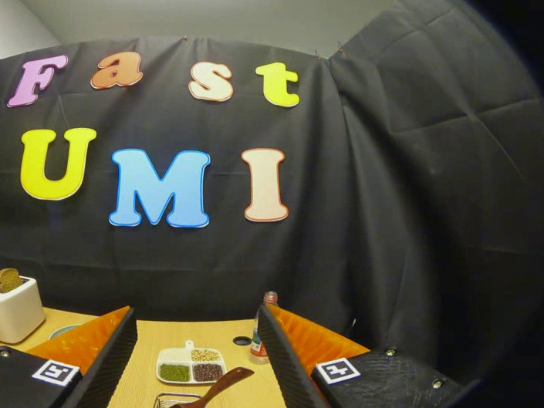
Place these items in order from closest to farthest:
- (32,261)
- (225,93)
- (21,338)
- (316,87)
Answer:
(21,338) → (32,261) → (225,93) → (316,87)

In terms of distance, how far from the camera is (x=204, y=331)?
2.050 feet

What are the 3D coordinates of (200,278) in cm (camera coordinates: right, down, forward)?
(-23.6, 29.5, 79.4)

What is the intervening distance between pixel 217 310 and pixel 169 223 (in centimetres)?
39.6

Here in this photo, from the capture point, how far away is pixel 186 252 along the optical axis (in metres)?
0.790

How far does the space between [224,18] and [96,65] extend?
61.61 inches

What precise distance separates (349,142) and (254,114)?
1.361 feet

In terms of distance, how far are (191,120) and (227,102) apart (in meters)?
0.175

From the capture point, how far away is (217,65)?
0.929 m

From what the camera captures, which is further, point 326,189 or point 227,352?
point 326,189

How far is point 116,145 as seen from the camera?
740 millimetres

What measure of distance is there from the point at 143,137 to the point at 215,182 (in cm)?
33.0

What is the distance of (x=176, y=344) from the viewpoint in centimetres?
52.5

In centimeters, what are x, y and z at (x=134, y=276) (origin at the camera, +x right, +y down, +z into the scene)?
(-45.4, 28.9, 71.8)

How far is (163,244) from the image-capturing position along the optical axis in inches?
30.16

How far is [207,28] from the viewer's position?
5.734 feet

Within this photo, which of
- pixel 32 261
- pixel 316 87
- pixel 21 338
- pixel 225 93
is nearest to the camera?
pixel 21 338

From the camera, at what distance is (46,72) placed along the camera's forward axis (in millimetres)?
595

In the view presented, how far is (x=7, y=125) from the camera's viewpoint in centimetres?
52.0

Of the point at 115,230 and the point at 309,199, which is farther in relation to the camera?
the point at 309,199

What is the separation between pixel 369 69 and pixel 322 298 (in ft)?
3.482

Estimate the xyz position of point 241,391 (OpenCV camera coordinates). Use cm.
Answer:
(-2.1, 43.0, 36.8)

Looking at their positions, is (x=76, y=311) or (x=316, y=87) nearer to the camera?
(x=76, y=311)
